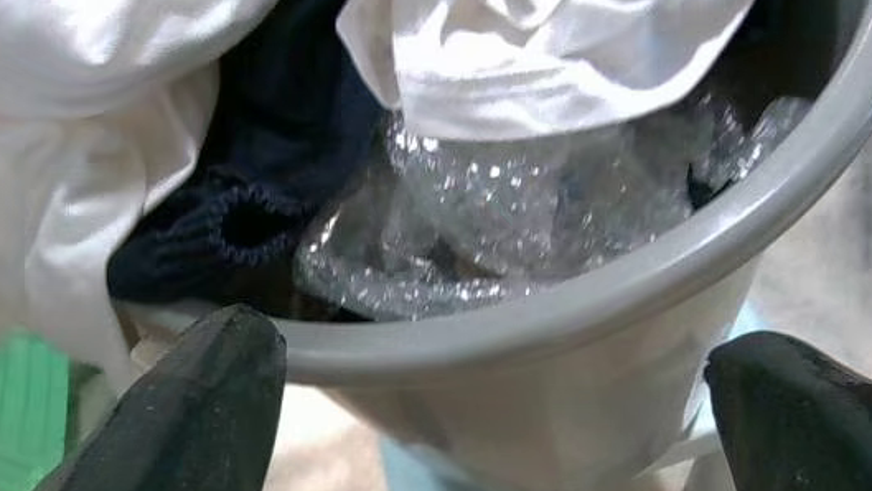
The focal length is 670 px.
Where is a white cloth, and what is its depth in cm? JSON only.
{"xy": [488, 43], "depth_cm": 19.0}
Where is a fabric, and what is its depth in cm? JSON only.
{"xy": [299, 116], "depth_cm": 21.3}
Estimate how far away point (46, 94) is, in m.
0.173
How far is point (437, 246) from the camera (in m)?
0.221
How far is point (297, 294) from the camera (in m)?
0.213
